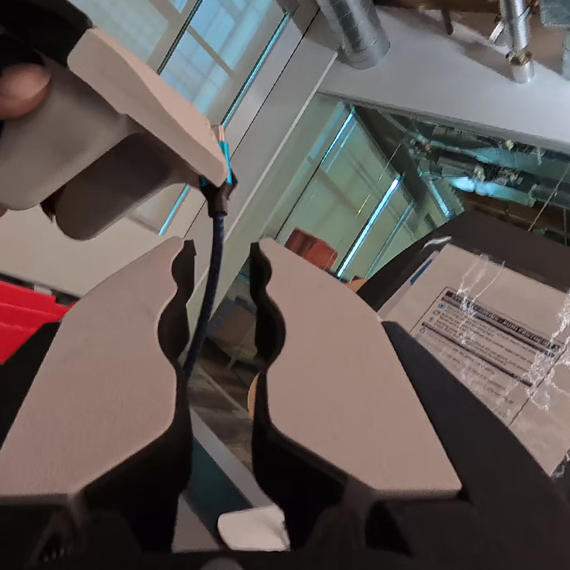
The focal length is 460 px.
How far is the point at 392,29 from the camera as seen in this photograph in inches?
137.74

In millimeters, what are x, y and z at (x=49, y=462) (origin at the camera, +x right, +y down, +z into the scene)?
(-35, 26, 64)

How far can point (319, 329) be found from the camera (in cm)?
9.5

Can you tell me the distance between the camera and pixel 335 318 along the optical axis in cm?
9.8

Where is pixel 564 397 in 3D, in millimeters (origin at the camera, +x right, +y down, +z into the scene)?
(250, 102, 467)

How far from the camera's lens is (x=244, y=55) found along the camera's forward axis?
3533 mm

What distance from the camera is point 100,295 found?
9.8 centimetres

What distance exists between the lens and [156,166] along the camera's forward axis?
0.158 m

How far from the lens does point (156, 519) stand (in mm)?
456

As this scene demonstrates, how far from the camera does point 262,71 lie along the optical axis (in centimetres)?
362.1

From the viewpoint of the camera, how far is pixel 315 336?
0.305ft

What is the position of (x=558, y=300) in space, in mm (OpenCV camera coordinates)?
(273, 14, 515)
